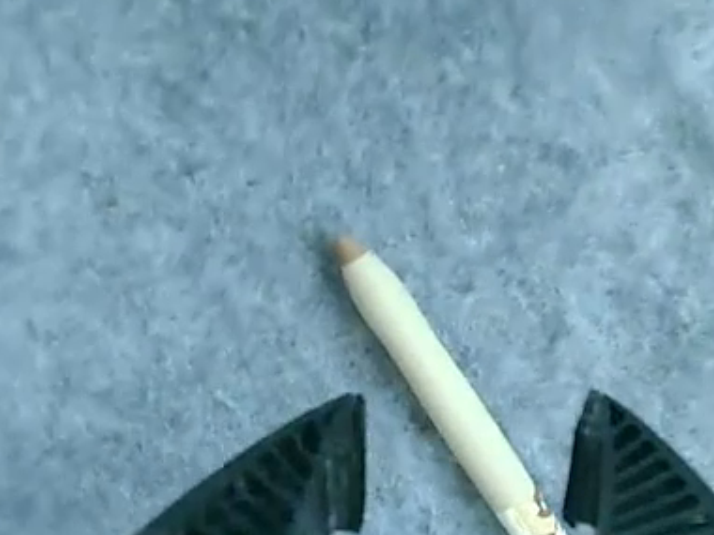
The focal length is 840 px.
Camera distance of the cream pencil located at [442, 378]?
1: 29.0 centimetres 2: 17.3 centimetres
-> 2
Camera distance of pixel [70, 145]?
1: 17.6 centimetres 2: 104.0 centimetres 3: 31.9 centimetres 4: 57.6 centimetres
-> 1
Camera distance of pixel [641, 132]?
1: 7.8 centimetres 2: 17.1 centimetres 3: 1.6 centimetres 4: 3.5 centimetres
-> 2
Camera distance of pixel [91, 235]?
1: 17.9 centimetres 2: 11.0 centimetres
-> 1
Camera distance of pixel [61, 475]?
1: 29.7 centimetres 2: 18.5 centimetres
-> 2
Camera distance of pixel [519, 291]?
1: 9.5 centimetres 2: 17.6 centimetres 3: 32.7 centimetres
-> 2
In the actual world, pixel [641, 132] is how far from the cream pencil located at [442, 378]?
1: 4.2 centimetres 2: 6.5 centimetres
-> 2
